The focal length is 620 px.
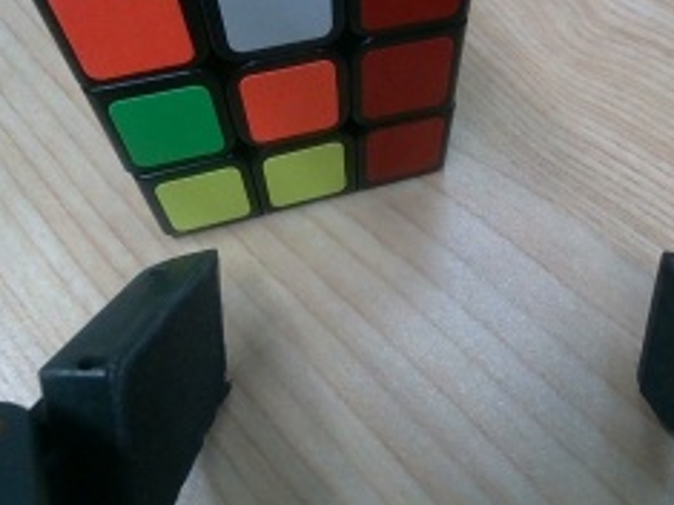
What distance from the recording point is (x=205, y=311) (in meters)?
0.080

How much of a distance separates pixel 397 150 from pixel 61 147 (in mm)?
70

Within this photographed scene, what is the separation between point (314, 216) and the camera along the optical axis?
0.120 metres

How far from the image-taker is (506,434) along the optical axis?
0.317ft

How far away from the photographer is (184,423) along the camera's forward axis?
7.3 cm

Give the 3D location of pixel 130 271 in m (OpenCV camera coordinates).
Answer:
(-0.037, 0.003, 0.115)

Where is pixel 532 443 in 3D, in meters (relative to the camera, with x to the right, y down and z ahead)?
(0.031, 0.030, 0.096)

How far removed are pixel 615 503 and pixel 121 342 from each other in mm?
75

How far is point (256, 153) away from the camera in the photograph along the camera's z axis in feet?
0.329

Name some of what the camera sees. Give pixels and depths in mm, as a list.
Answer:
- cube (253,64): 80 mm

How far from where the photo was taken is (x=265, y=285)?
0.113m

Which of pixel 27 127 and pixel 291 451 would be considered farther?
pixel 27 127

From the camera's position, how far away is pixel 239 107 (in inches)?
3.71

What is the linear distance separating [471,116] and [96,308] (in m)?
0.082

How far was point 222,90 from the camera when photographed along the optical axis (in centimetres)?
8.8

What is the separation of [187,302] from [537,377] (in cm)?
5.9

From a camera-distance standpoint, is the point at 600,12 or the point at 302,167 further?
the point at 600,12

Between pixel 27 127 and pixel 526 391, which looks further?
pixel 27 127
